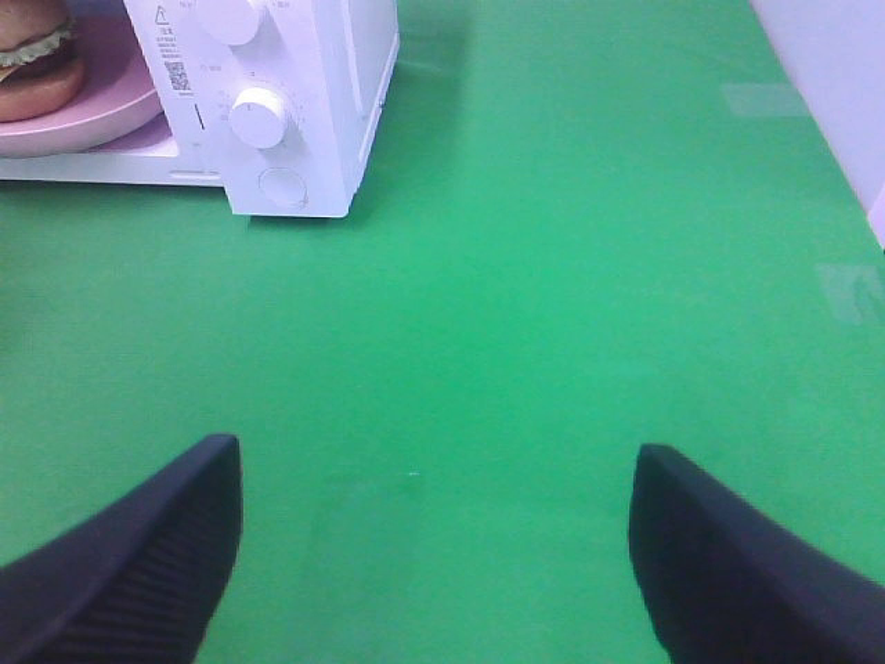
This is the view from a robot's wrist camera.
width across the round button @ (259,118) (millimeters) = 35
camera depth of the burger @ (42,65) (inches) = 19.5
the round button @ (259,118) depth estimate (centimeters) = 45.2
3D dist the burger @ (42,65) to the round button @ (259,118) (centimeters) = 17.6
